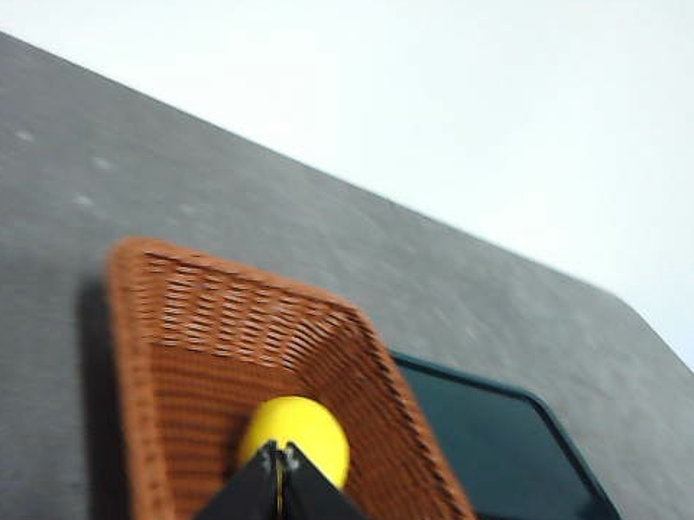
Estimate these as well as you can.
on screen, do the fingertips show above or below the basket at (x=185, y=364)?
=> The fingertips appear below the basket at (x=185, y=364) in the photo.
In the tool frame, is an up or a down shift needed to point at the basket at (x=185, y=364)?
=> The gripper should go down.
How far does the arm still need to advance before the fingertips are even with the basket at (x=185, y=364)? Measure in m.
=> 0.262 meters.
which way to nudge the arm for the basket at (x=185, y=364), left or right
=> Left, that's it.
